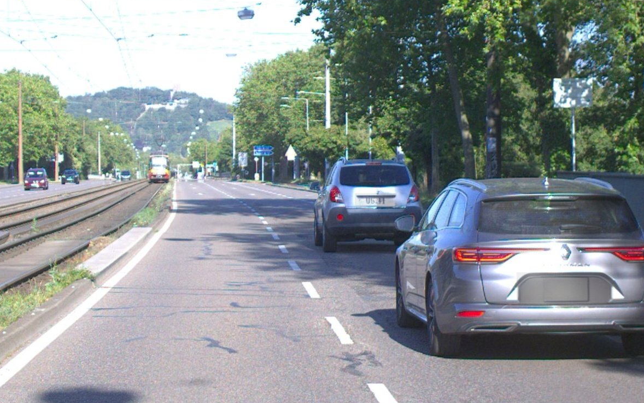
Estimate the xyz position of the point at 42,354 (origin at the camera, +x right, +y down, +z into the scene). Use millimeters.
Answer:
(-2266, 1229, 15116)

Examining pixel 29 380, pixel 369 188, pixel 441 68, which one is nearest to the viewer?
pixel 29 380

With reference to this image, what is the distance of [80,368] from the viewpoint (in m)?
14.2

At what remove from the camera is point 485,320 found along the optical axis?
45.0 feet

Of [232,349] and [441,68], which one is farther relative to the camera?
[441,68]

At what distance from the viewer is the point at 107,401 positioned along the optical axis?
1213cm

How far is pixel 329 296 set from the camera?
22439 millimetres

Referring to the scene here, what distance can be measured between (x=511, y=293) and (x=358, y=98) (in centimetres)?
6316

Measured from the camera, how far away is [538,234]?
45.4 feet

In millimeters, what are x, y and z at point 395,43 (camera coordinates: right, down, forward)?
(2508, -5333, 63836)

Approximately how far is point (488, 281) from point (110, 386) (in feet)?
9.47

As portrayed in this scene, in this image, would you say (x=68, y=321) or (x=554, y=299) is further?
(x=68, y=321)

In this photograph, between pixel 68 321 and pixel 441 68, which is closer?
pixel 68 321

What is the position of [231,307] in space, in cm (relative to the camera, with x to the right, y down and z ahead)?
(-98, 114, 2029)

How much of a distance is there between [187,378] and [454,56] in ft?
206

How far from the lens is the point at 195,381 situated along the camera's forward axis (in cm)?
1335

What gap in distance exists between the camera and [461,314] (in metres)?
14.3

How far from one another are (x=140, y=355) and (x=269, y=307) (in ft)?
17.2

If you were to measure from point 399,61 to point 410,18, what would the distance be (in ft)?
38.1

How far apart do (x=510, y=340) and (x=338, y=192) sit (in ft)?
72.9

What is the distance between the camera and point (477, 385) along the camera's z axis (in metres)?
13.3

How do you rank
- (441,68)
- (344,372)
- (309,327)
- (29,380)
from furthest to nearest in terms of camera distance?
(441,68)
(309,327)
(344,372)
(29,380)

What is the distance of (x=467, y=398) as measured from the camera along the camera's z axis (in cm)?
1260
